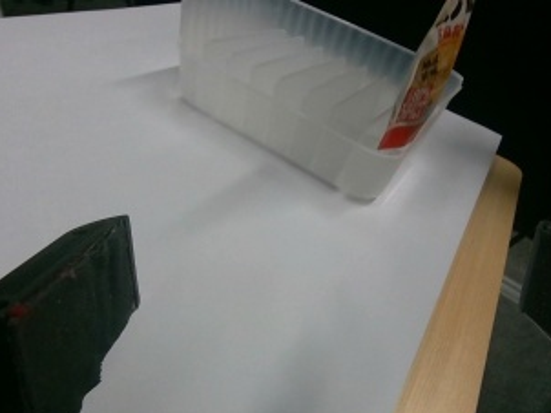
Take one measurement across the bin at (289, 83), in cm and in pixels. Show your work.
Actual span ≈ 23.0 cm
Opposite edges: (181, 24), (418, 142)
Apparent span = √((418 - 181)² + (142 - 24)²) = 265 px
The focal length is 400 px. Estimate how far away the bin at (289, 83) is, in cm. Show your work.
Depth = focal length · actual span / apparent span = 400 · 23.0 / 265 = 34.7 cm
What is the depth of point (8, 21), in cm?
40.9
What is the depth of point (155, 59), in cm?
42.9
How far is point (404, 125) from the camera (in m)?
0.30
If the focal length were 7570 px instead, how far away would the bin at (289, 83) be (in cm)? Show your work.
Depth = focal length · actual span / apparent span = 7570 · 23.0 / 265 = 657.0 cm
